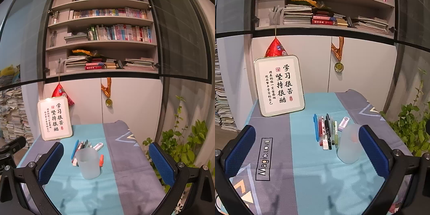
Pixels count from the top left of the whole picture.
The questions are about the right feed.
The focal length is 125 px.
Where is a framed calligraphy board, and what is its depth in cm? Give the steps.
Position in the image: (280, 86)
Opposite edges: (275, 56), (283, 113)
Apparent span = √((283 − 275)² + (113 − 56)²) = 58 px
Actual span ≈ 24.1 cm
Distance = focal length × actual span ÷ apparent span = 125 × 24.1 ÷ 58 = 51.9 cm
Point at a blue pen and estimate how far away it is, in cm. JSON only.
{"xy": [316, 128], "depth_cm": 43.5}
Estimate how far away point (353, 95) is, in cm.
68.1
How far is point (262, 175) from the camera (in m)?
0.253
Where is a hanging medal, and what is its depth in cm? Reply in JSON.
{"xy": [339, 67], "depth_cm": 78.3}
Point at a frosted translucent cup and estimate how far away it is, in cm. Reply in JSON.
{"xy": [349, 144], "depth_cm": 26.9}
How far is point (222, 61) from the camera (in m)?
0.682
